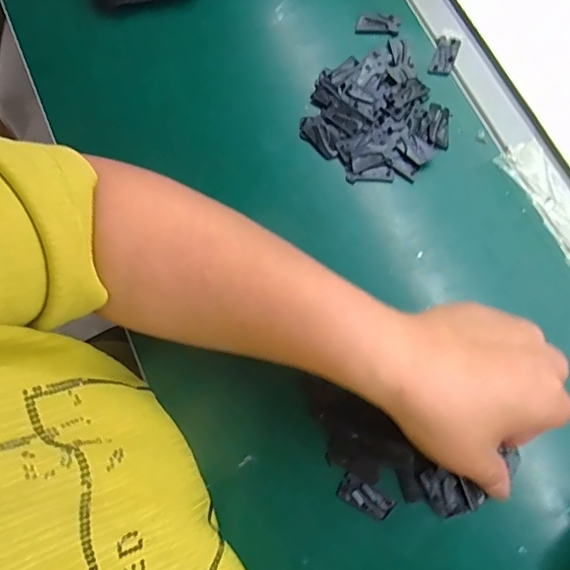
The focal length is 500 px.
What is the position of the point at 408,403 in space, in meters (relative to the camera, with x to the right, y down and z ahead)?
(0.061, 0.059, 0.247)

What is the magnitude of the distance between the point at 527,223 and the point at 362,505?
0.735ft

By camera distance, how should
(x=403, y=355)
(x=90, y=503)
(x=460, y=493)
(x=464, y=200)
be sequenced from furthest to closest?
(x=464, y=200) > (x=460, y=493) > (x=403, y=355) > (x=90, y=503)

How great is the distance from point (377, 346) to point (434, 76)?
24.2 cm

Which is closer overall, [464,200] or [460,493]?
[460,493]

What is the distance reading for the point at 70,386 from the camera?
0.697 feet

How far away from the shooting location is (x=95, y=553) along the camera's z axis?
190 millimetres

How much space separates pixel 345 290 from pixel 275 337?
0.04 metres

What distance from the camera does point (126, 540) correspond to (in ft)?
0.66

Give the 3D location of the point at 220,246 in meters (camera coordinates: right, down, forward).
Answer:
(-0.033, -0.020, 0.258)

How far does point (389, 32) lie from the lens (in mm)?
391

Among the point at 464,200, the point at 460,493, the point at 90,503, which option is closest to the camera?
the point at 90,503

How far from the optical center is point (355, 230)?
368mm

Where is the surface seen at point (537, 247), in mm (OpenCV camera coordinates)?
(177, -26, 349)

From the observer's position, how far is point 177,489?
0.22 meters

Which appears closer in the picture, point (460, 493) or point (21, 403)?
point (21, 403)

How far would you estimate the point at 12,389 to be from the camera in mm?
188

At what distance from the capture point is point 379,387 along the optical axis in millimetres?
247

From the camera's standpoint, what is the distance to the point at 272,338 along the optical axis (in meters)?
0.26

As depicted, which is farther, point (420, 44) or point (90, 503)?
point (420, 44)

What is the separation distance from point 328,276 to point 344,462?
0.422ft

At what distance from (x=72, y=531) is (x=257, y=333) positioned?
12.0 cm

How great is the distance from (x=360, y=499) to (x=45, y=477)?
0.670ft
